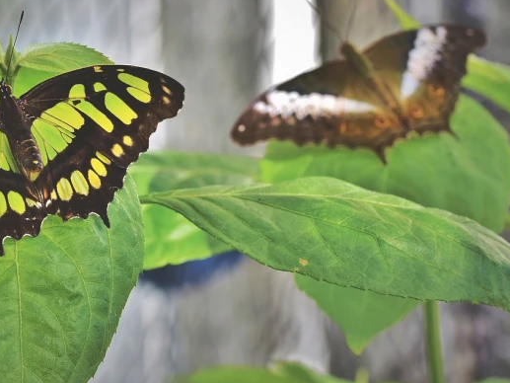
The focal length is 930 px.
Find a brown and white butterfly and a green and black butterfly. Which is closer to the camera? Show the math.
Brown and white butterfly: at (368, 93), depth ≈ 26.1 cm
Green and black butterfly: at (12, 148), depth ≈ 20.2 cm
Depths: 20.2 < 26.1
Closer: green and black butterfly
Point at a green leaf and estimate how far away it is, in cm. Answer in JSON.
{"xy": [421, 166], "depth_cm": 23.6}
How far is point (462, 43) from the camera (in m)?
0.261
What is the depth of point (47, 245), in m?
0.174
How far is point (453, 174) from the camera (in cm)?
23.5
